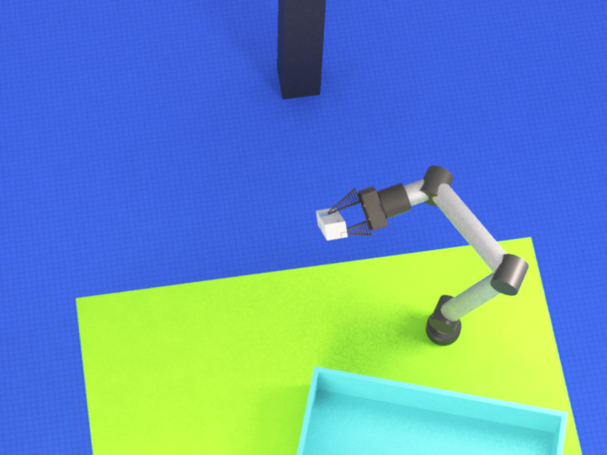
The box at (331, 224) sits three hundred ninety-seven centimetres from the camera.
The direct distance between the box at (331, 224) and the spot at pixel (165, 169) works out to one hundred thirty-nine centimetres.
The actual distance between the spot at pixel (562, 425) and the spot at pixel (287, 7) is close to one hundred forty-nine centimetres.
From the camera, the spot at pixel (440, 48) is more distant than the spot at pixel (562, 425) by one hundred thirty-seven centimetres.
Measured point to point, the spot at pixel (481, 406) and the spot at pixel (292, 343) are forty-nine centimetres apart.
